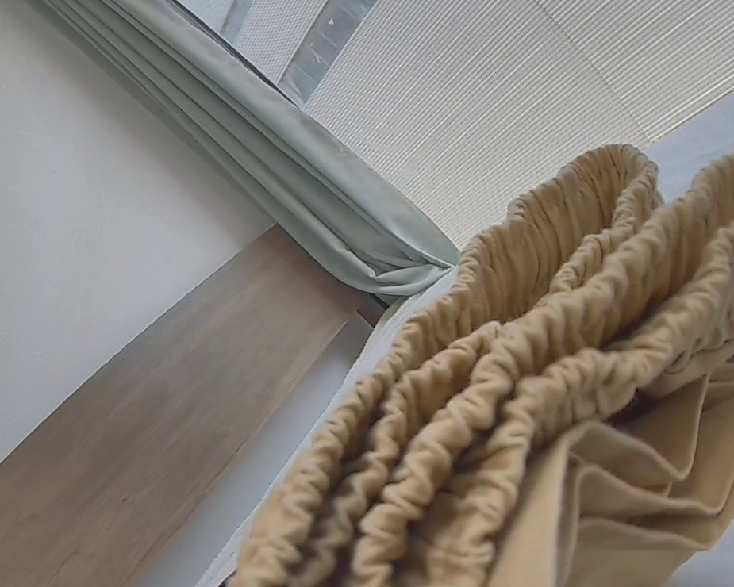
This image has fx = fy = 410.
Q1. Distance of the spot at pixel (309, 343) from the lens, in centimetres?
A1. Depth: 119.5 cm.

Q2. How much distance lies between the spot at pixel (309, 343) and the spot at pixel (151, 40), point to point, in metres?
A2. They're about 1.128 m apart.

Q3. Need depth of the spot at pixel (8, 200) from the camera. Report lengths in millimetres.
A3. That's 908 mm.

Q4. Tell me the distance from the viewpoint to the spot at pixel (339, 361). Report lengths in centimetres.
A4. Around 122.3 cm.

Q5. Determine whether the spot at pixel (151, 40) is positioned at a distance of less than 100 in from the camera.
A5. Yes

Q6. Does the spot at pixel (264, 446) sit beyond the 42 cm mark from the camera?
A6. Yes

